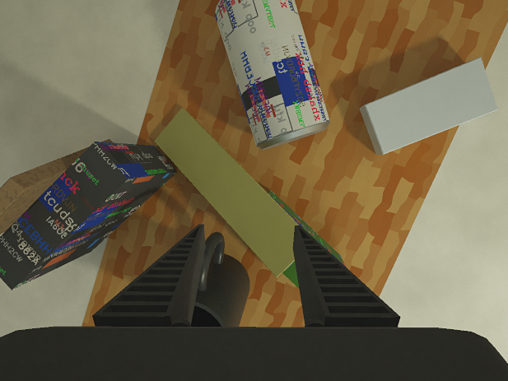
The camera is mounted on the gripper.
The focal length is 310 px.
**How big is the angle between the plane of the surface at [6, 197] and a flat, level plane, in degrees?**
15°

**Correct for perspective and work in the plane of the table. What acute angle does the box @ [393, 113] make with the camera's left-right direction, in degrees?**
22°

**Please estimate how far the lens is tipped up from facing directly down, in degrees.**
9°

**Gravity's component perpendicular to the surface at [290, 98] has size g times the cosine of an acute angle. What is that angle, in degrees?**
9°

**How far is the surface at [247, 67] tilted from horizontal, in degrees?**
36°

